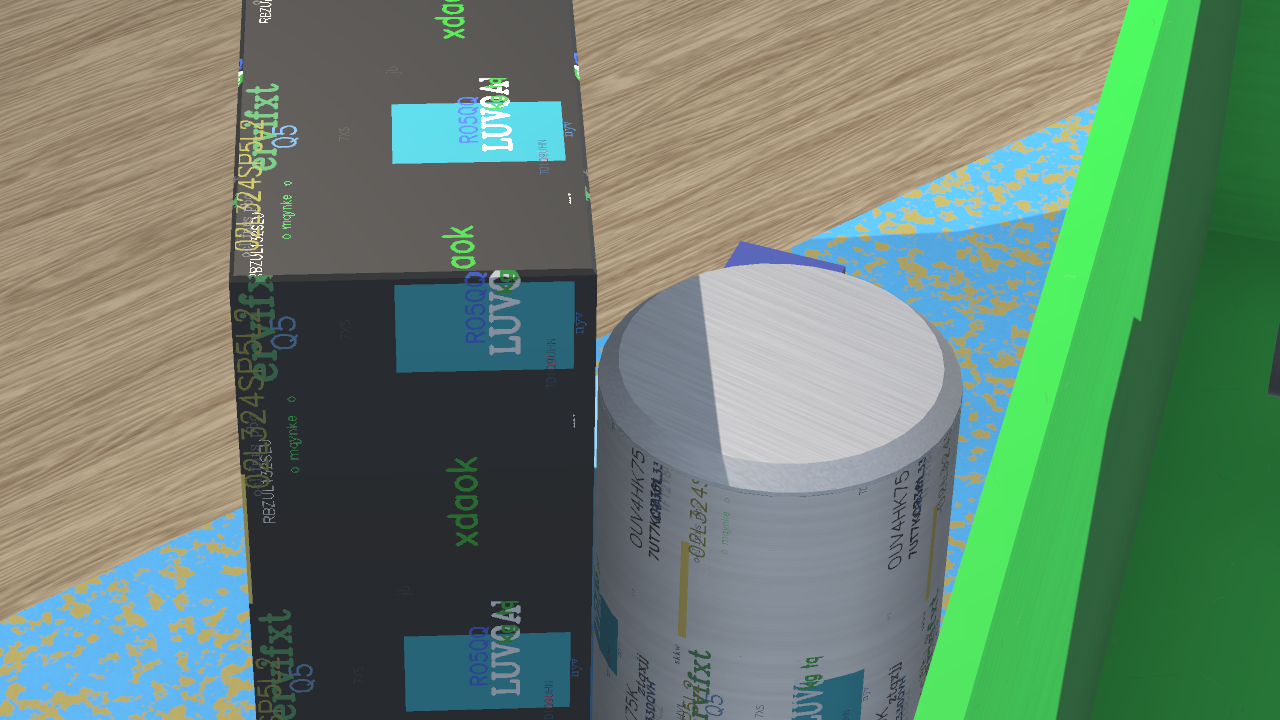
depth to the can at <771, 500> (cm): 69
nearest to cam (the point at <290, 695>|the point at <1161, 595>): point at <290, 695>
the point at <594, 649> distance from lens (cm): 76
camera range to the point at <520, 442> (cm): 59
the point at <73, 712> range from camera (cm): 79
the point at <693, 698> range from camera (cm): 73
the point at <138, 618> depth (from camera) (cm): 81
